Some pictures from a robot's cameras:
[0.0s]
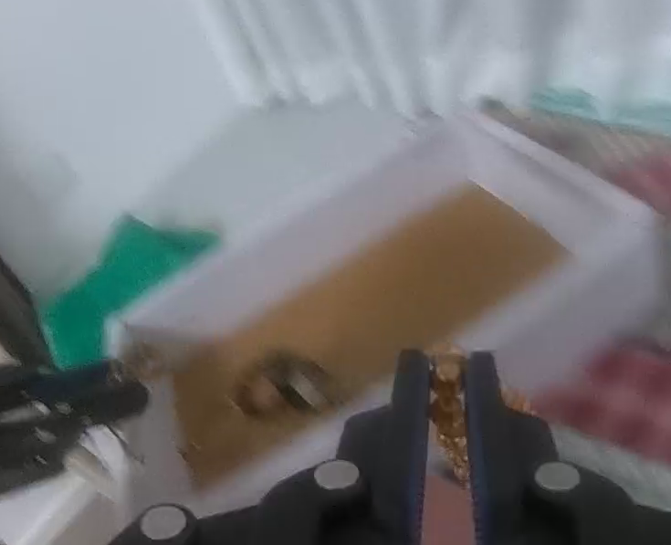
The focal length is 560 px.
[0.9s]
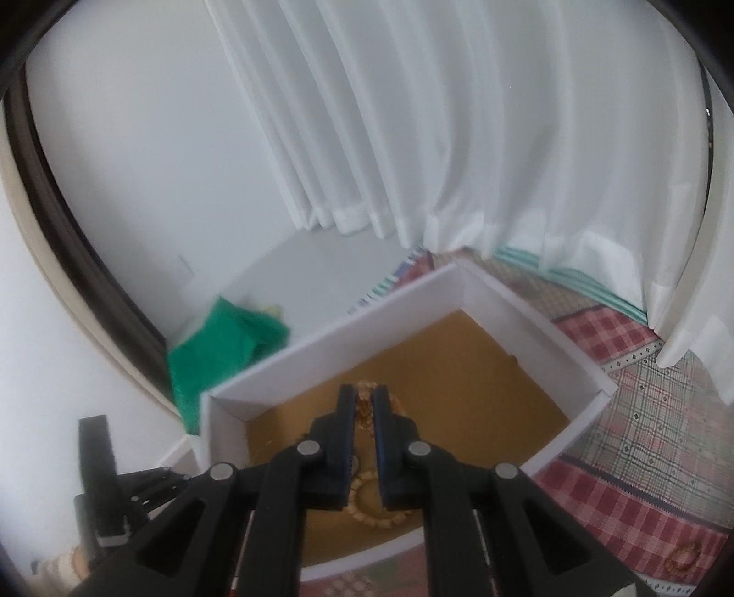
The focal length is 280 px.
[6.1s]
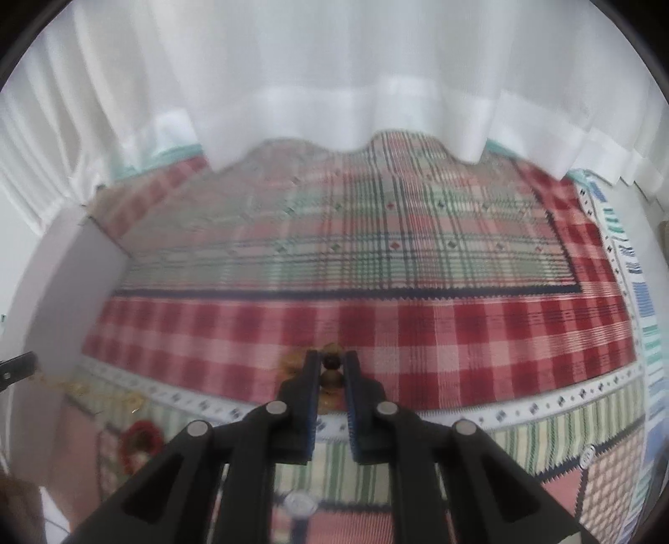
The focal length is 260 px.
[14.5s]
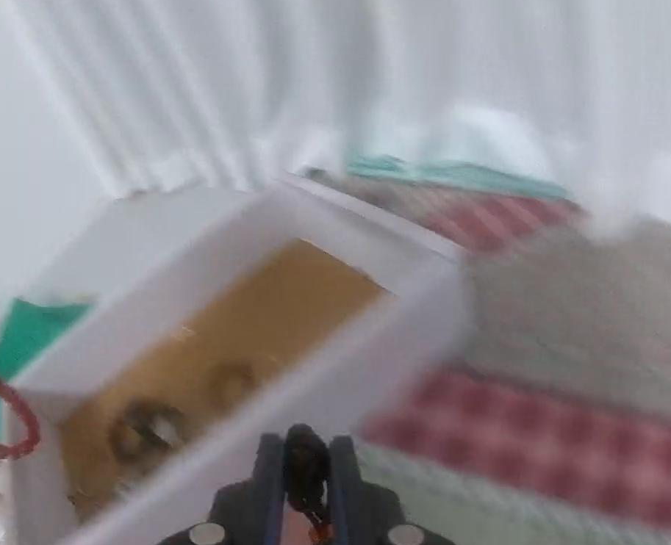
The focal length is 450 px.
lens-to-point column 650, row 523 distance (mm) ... 229
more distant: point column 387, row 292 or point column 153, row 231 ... point column 153, row 231
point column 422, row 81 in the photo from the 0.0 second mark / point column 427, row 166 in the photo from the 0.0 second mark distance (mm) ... 267
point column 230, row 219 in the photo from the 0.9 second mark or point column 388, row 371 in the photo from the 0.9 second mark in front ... point column 388, row 371 in the photo from the 0.9 second mark
